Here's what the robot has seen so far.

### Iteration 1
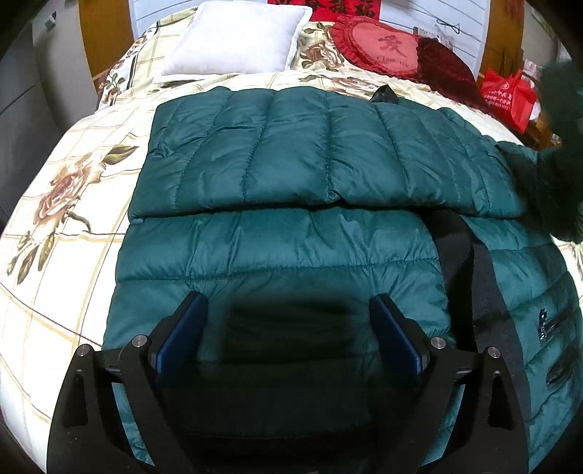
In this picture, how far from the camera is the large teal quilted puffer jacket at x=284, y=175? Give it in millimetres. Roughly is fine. ~129 mm

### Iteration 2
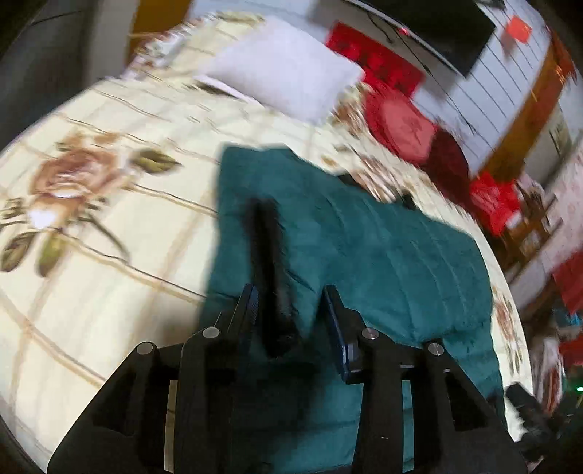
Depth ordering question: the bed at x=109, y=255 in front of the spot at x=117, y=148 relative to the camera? yes
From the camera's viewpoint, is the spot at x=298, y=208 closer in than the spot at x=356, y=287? no
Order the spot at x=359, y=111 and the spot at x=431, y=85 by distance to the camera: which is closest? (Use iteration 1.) the spot at x=359, y=111

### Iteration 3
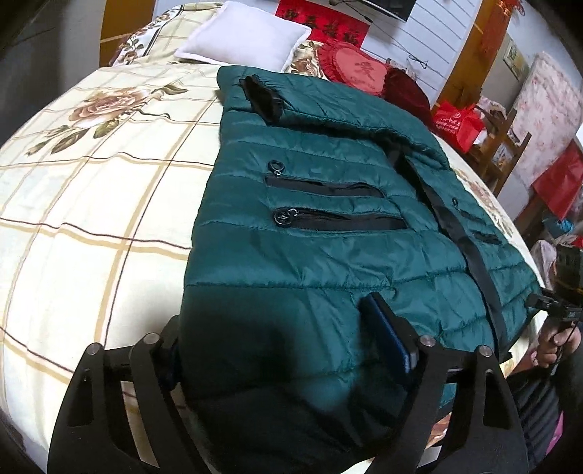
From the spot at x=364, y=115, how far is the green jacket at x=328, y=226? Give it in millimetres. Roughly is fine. ~197 mm
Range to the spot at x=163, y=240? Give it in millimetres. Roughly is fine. ~136 mm
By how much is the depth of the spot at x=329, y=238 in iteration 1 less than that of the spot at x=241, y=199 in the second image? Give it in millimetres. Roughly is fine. 76 mm
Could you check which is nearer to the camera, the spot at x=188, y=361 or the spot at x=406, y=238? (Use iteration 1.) the spot at x=188, y=361

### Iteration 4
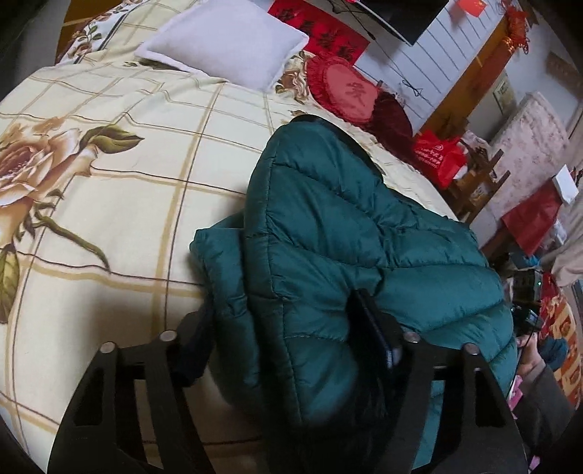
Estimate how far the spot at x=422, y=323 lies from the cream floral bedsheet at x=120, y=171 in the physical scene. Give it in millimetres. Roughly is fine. ~263 mm
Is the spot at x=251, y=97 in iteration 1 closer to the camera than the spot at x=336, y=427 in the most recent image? no
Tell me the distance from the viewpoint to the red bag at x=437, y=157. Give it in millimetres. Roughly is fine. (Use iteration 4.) ~1091 mm

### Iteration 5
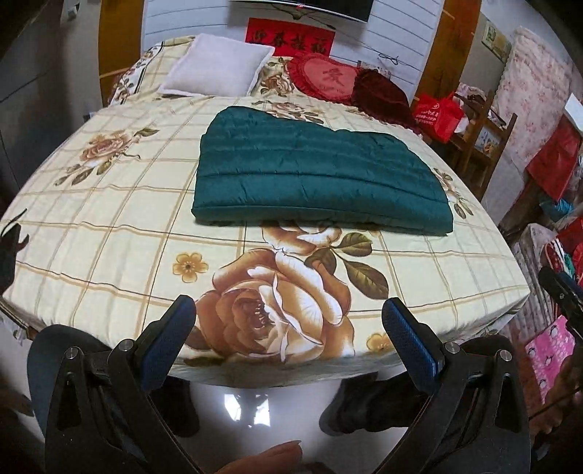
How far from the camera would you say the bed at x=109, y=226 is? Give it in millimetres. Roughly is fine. ~265 mm
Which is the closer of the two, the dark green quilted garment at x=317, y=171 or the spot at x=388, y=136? the dark green quilted garment at x=317, y=171
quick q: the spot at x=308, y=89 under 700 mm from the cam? no
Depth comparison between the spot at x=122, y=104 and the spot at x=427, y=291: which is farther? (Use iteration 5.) the spot at x=122, y=104
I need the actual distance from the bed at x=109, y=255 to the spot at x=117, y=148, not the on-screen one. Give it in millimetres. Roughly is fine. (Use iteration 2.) ~191 mm
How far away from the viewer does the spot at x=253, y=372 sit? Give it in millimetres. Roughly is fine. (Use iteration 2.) ~125 mm
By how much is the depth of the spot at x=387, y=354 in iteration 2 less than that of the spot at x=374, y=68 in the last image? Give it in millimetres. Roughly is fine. 967 mm
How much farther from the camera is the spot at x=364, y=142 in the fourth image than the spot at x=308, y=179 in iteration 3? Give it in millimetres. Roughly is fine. 436 mm
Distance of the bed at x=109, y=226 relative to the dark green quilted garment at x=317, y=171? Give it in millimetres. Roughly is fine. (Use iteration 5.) ~329 mm
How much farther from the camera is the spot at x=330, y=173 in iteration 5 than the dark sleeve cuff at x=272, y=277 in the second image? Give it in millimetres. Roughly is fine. 170 mm
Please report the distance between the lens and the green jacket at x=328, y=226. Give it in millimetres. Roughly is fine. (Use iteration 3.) ~146 mm
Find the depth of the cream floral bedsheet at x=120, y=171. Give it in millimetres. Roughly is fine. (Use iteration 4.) ~150 mm
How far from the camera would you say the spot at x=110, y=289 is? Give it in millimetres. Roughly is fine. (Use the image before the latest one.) ~100 mm
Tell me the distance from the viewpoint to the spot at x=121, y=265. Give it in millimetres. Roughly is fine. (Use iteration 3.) ~115 mm
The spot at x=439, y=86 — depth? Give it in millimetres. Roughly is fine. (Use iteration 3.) ~980 mm
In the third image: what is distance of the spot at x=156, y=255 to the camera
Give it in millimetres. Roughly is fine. ~128 mm
